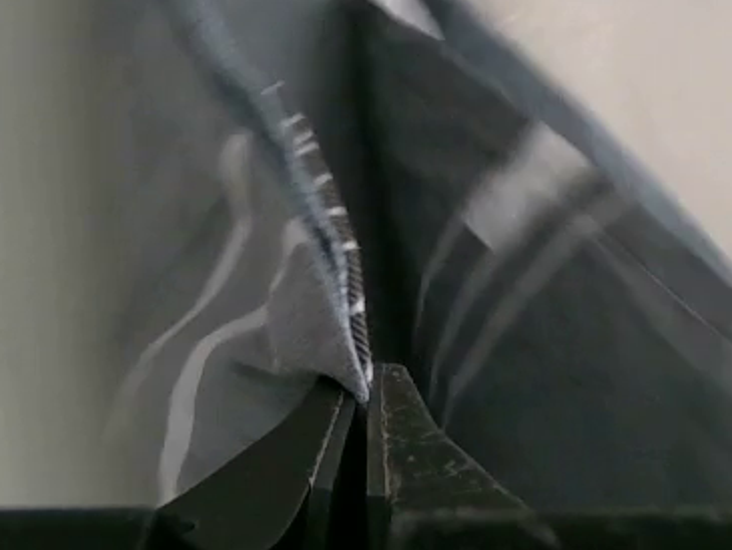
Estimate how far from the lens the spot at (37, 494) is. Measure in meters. 0.271 m
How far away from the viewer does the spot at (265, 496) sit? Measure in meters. 0.082 m
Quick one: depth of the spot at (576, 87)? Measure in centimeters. 66.8 cm
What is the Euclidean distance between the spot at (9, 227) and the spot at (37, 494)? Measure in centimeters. 9.3 cm
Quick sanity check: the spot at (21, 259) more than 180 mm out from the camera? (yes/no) yes
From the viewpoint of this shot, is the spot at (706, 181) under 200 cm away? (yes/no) yes
